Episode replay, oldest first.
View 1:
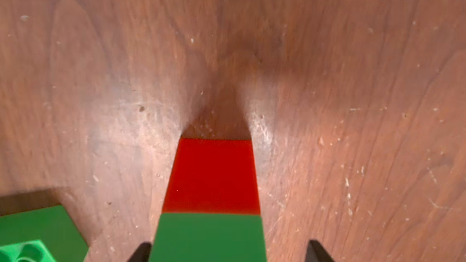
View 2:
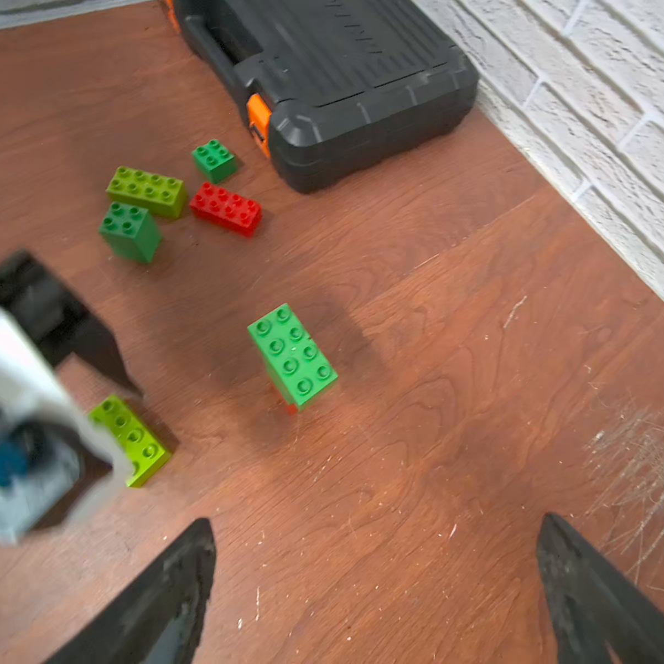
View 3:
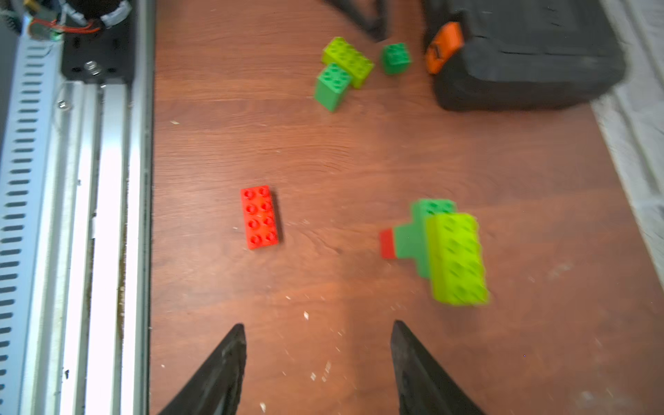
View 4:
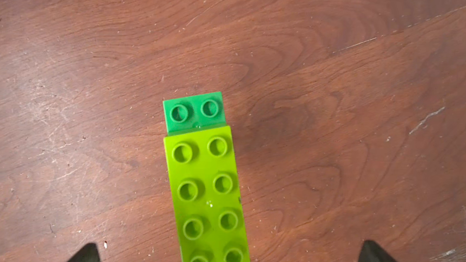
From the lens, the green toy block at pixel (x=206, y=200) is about 13.0 cm away.
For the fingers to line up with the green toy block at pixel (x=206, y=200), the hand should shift 1.2 cm to the left.
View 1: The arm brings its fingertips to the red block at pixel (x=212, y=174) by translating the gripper 0.8 cm to the left, 2.0 cm up and 1.6 cm forward.
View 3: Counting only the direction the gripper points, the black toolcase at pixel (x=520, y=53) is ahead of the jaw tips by 28.3 cm.
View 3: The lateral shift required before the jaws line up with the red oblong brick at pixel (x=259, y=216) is 6.8 cm to the left.
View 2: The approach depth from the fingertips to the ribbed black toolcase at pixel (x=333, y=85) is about 38.9 cm.
